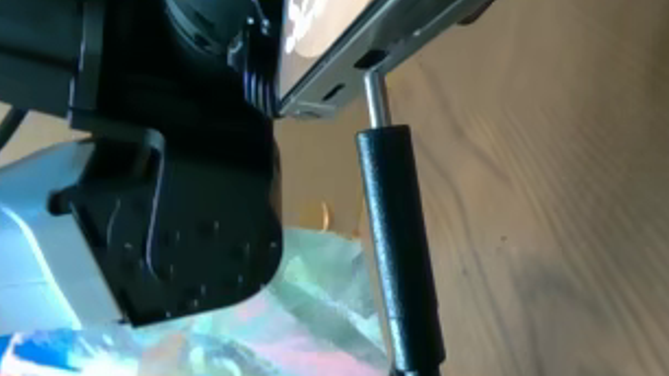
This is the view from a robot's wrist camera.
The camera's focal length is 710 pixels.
hey which is further back, the point at <263, 348> or the point at <486, 51>
Answer:
The point at <263, 348>.
Say the depth of the point at <468, 200>.
Answer:
Approx. 20.3 inches.
Please report the distance between the lens and the point at <274, 228>.
Answer:
Approx. 10.0 inches.
Of the point at <136, 219> and the point at <630, 92>, which one is farther from the camera?
Answer:
The point at <630, 92>.
Can you estimate how far the point at <468, 200> is from the point at <263, 348>?
Answer:
Approx. 24.1 inches.
How far away from the viewer does the point at <138, 169> sit?
Answer:
Approx. 10.0 inches.
What distance is there between the point at <138, 169> and the point at <486, 51>?
Answer:
Approx. 13.2 inches.
How far would I have to move to get from the point at <274, 228> to the point at <136, 219> in a straight line?
Answer:
Approx. 1.8 inches.
